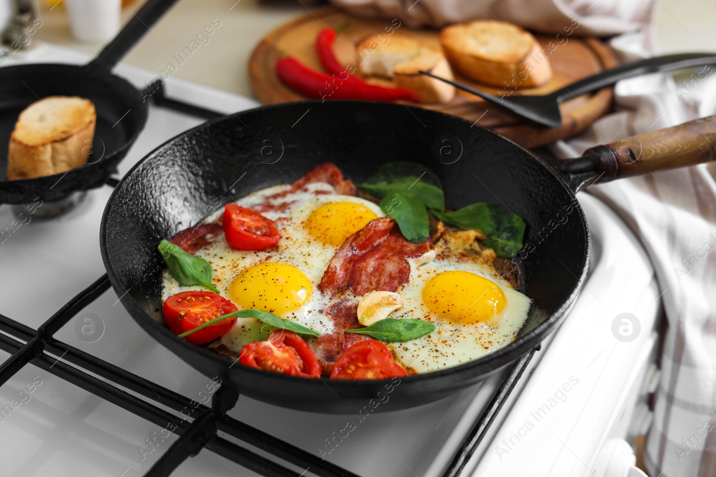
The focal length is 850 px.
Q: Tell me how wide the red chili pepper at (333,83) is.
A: 1.8 cm.
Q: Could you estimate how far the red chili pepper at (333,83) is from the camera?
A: 63.8 cm.
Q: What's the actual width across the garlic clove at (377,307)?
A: 1.6 cm.
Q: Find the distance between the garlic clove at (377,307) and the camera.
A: 45.6 cm.
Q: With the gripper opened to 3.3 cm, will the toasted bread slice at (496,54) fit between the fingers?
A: No.
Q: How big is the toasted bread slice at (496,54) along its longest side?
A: 9.1 cm.
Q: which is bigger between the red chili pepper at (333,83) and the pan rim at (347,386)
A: The pan rim.
